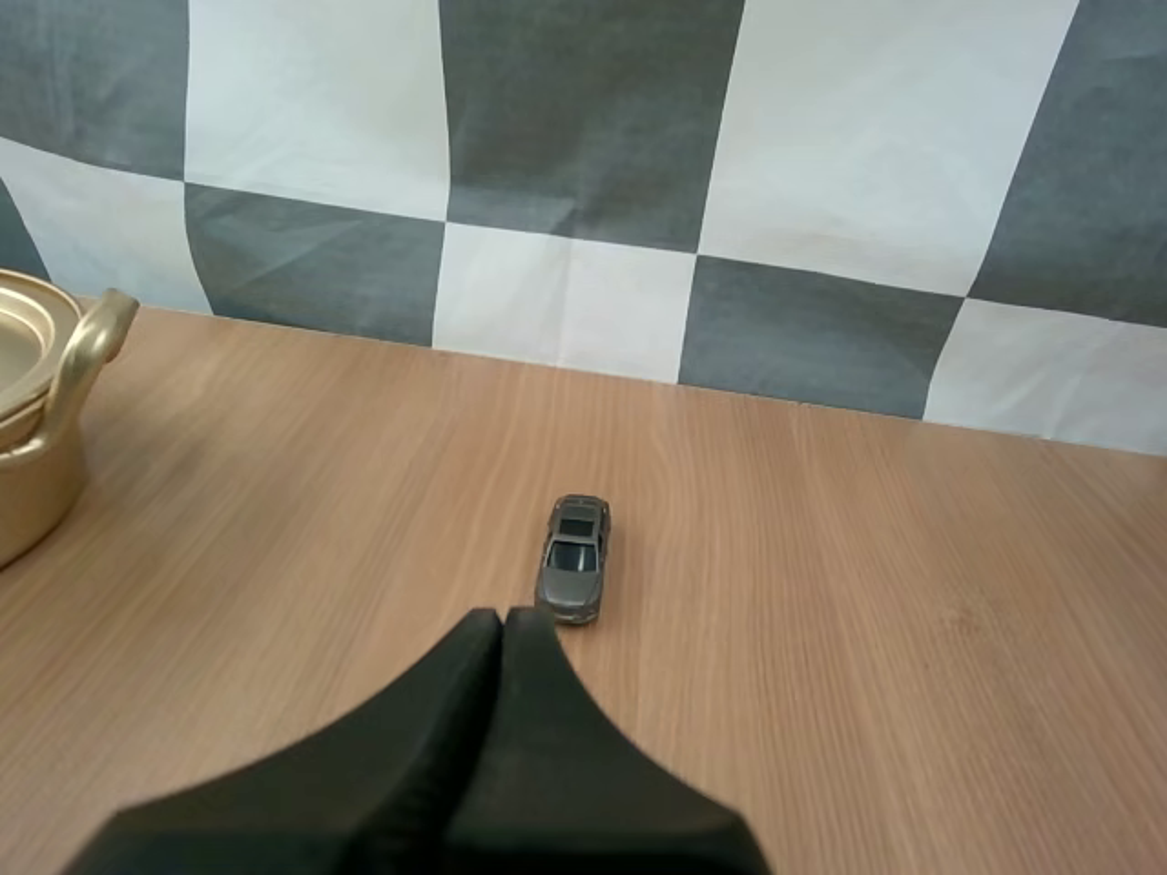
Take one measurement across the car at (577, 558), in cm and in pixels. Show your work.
True size ≈ 2.6 cm
Edges: (541, 553), (604, 563)
Size in pixels = sqrt((604 - 541)^2 + (563 - 553)^2) = 64 px
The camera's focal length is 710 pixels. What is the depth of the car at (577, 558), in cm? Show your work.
Depth = focal length * true size / size in pixels = 710 * 2.6 / 64 = 28.8 cm
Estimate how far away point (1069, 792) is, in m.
0.245
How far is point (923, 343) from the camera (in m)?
0.427
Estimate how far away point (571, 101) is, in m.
0.388
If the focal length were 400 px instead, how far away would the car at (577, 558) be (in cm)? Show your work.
Depth = focal length * true size / size in pixels = 400 * 2.6 / 64 = 16.2 cm
